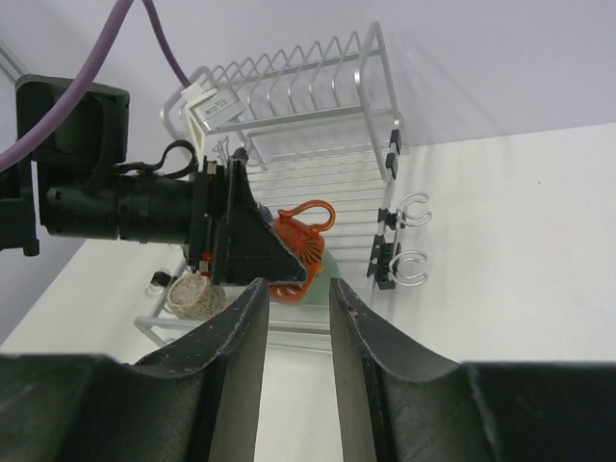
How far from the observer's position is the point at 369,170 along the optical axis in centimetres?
68.0

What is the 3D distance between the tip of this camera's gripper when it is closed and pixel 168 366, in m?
0.084

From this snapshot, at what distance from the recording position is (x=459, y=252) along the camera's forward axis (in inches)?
19.68

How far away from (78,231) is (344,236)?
0.382 meters

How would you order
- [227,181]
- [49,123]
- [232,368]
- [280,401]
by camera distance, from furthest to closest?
[280,401] → [227,181] → [49,123] → [232,368]

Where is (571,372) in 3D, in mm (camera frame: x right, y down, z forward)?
(24, 13, 35)

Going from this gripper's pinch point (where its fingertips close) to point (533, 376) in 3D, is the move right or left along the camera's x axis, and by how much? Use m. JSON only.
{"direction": "right", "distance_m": 0.024}

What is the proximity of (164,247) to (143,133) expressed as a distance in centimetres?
27.8

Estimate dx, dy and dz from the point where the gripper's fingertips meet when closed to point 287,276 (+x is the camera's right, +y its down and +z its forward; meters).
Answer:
(-0.014, 0.016, 0.175)

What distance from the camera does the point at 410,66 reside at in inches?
22.91

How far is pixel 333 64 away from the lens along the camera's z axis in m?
0.580

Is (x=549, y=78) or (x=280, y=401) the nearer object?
(x=280, y=401)

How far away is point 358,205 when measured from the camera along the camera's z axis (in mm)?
627

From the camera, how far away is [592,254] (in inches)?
17.18

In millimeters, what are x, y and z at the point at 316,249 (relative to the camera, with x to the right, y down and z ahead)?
(8, 14, 345)

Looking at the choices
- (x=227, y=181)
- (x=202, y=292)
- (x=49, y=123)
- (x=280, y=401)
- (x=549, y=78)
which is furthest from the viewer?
(x=549, y=78)

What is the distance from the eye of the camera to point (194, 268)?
0.992 ft

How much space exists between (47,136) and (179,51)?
48.7 centimetres

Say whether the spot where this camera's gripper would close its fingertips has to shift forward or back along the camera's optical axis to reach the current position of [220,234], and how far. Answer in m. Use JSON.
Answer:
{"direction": "forward", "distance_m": 0.136}

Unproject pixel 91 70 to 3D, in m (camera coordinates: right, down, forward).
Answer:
(-0.143, -0.108, 0.246)

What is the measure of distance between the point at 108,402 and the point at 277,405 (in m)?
0.445

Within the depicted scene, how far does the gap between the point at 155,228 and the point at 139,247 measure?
50.8cm

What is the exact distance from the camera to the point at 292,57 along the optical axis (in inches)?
23.44

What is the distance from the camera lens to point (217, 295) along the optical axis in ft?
1.649

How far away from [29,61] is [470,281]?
913 millimetres

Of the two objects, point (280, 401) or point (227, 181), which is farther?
point (280, 401)

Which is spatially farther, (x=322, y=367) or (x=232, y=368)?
(x=322, y=367)
